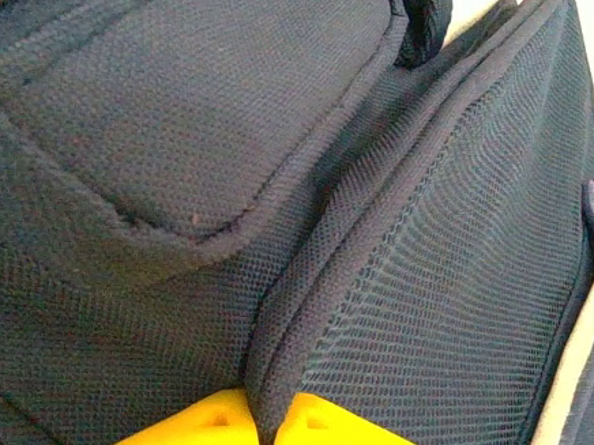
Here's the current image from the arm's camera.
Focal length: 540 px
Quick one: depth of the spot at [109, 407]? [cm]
I'd estimate 8.7 cm.
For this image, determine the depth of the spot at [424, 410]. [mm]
About 124 mm from the camera.
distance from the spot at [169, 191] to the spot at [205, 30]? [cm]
Roughly 3.0 cm.
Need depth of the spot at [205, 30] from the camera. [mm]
Around 94 mm.
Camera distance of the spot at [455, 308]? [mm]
Estimated at 135 mm.
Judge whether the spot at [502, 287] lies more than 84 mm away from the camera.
Yes
